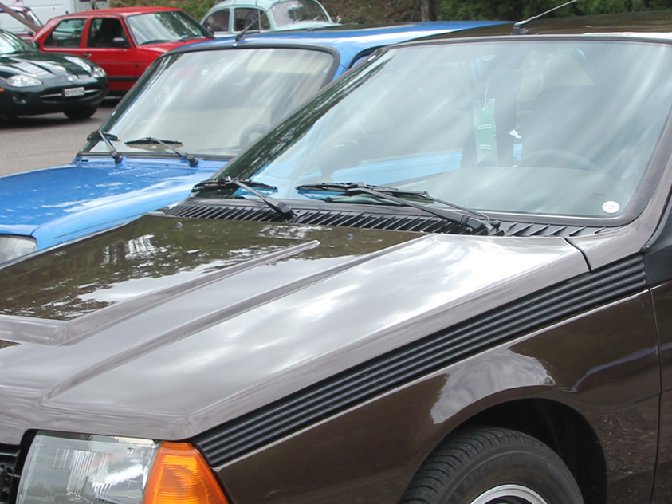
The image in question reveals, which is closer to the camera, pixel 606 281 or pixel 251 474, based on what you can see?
pixel 251 474

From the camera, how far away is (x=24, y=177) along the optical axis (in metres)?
6.88

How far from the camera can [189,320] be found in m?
3.08

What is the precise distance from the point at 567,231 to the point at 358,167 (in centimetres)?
82

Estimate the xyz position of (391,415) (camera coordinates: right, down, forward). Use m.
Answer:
(0.11, 0.34, 2.85)

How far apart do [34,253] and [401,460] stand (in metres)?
1.59

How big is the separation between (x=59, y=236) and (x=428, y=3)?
106 ft

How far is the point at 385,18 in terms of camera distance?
3967cm

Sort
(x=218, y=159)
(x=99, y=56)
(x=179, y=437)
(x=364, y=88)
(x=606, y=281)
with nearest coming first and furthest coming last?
1. (x=179, y=437)
2. (x=606, y=281)
3. (x=364, y=88)
4. (x=218, y=159)
5. (x=99, y=56)

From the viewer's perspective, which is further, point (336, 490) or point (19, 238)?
point (19, 238)

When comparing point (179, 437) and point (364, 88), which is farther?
point (364, 88)

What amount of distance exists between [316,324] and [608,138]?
111 centimetres

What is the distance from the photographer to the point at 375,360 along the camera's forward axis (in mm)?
2887

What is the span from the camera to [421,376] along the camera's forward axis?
291 centimetres

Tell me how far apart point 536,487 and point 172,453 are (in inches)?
34.3

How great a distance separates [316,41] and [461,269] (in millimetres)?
4143

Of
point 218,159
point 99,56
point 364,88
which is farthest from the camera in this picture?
point 99,56

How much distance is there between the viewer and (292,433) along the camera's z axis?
2.75 metres

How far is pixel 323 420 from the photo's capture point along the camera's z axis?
2.78 m

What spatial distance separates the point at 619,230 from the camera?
133 inches

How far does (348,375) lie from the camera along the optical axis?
2847 millimetres

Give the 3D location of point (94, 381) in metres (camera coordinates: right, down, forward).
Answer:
(-0.49, 0.26, 2.85)

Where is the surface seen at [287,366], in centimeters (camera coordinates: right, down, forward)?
(-10, 23, 282)
